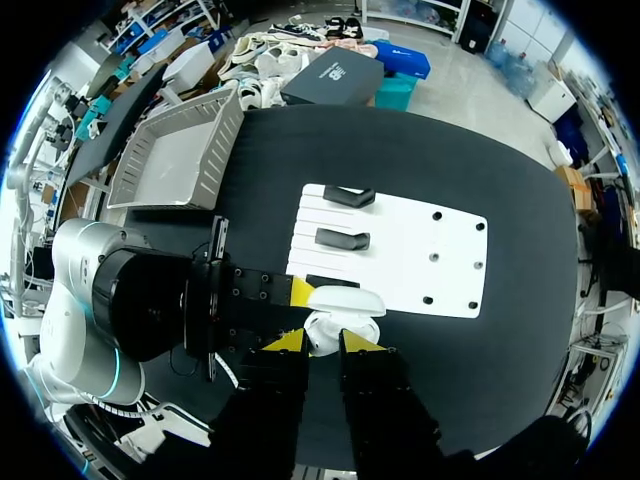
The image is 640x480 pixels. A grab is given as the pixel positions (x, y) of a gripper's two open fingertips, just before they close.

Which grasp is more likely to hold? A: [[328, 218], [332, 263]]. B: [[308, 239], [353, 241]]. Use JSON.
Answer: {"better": "A", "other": "finger_hits_object"}

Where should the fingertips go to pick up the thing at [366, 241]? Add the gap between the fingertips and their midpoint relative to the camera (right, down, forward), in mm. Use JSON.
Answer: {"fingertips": [[340, 257], [344, 227]], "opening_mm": 42, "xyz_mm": [24, -12, 278]}

